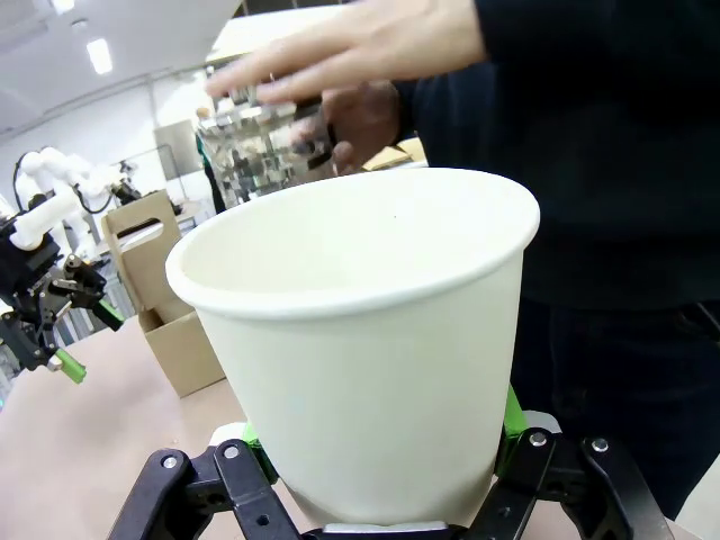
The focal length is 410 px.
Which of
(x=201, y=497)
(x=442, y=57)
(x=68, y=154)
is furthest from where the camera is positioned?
(x=68, y=154)

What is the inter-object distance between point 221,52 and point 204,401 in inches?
243.84

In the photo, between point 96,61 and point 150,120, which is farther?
point 150,120

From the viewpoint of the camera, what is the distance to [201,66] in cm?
530.2

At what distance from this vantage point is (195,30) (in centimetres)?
394.3

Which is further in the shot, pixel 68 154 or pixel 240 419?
pixel 68 154

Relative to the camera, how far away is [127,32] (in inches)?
127.34

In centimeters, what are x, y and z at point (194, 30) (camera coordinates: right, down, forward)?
(-196.8, -292.2, 393.6)

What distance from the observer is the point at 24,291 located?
1.017ft

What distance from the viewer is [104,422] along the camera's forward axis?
0.414 meters

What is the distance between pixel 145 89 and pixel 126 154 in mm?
1012

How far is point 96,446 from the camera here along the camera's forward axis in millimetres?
370

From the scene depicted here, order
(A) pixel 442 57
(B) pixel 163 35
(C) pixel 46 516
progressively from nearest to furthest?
(A) pixel 442 57 < (C) pixel 46 516 < (B) pixel 163 35

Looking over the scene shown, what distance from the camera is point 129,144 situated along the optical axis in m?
5.088

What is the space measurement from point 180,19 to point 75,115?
248.0 cm

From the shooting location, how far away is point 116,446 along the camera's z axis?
1.206ft

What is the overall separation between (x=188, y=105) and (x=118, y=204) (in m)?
4.320

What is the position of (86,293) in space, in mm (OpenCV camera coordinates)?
(-312, 17, 392)

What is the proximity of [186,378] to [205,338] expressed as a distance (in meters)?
0.058

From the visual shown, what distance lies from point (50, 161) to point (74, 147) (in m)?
4.324

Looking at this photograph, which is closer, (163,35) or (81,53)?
(81,53)

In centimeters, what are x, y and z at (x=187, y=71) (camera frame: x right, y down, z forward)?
(-258.9, -308.9, 519.7)

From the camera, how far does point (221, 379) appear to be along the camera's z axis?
456 millimetres
